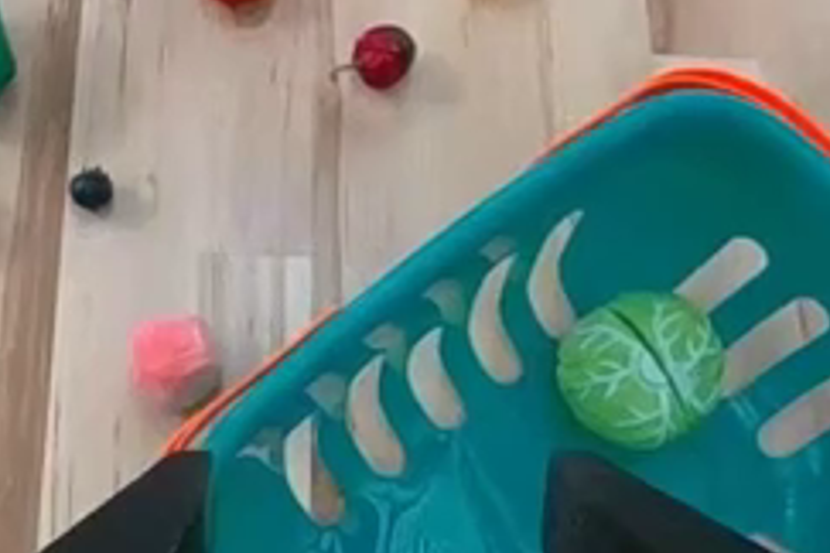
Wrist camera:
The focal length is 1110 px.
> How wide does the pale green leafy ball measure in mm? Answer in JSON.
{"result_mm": 52}
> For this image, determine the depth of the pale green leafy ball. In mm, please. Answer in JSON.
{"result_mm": 356}
